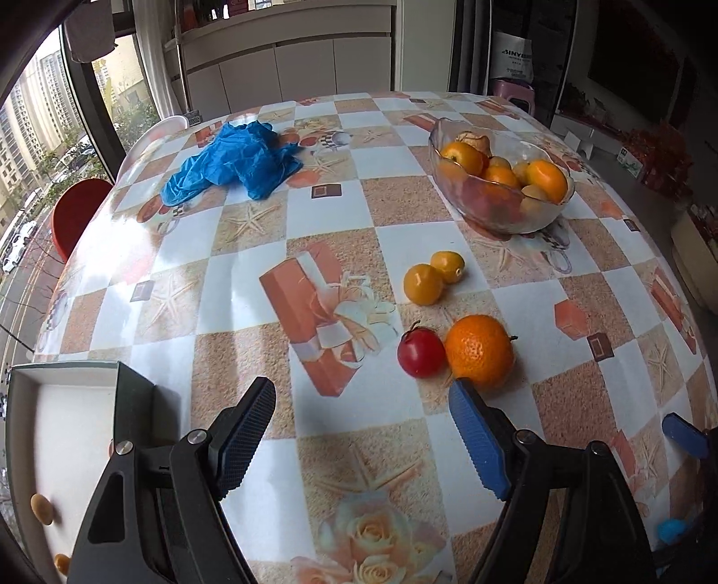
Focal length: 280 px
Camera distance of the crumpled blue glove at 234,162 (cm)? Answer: roughly 20 cm
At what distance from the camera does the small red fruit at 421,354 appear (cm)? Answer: roughly 12 cm
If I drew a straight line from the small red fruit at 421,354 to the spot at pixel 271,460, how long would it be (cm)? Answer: roughly 9 cm
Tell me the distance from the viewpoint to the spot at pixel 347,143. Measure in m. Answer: roughly 0.27 m
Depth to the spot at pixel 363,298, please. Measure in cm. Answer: roughly 16 cm
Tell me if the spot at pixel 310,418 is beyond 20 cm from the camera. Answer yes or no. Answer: no
